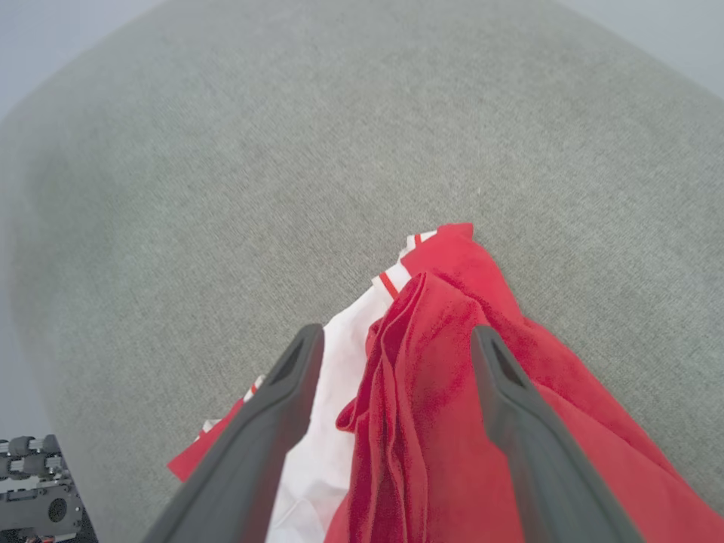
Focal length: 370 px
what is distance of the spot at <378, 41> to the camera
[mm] 296 millimeters
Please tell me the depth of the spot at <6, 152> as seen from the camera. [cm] 36.0 centimeters
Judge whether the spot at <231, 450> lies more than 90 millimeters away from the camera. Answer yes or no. no
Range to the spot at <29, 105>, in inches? 14.8 inches
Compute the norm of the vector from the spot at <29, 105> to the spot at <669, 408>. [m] 0.559 meters
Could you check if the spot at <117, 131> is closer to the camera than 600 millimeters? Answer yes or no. yes
